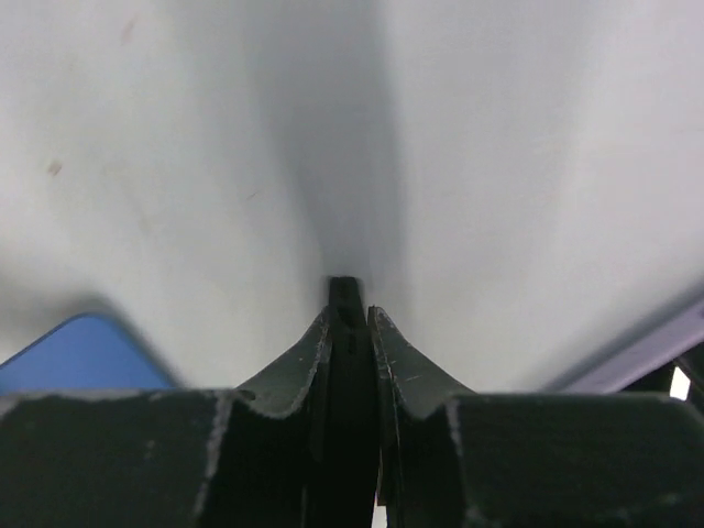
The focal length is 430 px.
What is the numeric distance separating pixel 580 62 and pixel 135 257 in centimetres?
17.2

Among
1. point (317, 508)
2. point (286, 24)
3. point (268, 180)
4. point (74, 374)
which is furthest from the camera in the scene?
point (74, 374)

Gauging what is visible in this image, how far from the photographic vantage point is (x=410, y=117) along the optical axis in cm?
13.8

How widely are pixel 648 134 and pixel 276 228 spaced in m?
0.13

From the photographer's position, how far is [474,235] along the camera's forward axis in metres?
0.15

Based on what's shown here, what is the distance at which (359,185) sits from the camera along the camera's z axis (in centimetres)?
14.9

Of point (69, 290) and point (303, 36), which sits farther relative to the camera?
point (69, 290)

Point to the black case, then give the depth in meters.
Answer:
[348, 295], 0.150 meters

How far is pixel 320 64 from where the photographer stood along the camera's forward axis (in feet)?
0.44

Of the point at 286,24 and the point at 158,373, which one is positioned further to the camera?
the point at 158,373

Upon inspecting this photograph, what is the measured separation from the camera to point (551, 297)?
0.518ft

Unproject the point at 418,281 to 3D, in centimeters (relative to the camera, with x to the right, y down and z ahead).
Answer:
(2.3, 0.5, 16.2)

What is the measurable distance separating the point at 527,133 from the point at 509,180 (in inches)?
0.62

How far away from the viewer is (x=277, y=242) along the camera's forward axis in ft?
0.53

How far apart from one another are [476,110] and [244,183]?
3.24 inches

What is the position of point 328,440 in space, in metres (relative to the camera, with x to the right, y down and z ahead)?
(-0.006, 0.036, 0.089)

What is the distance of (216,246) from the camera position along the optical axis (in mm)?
166

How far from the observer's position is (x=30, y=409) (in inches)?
1.34
